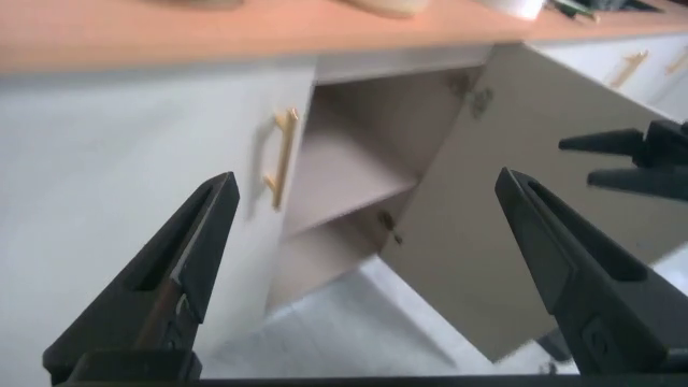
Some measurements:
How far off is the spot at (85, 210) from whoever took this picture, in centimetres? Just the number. 29.9
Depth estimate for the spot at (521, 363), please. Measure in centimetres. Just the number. 102.3
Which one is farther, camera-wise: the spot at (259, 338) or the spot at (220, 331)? spot at (259, 338)
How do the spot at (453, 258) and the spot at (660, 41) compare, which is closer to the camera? spot at (453, 258)
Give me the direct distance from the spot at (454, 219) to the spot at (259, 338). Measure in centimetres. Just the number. 56.5
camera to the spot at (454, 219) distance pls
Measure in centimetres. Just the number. 78.1
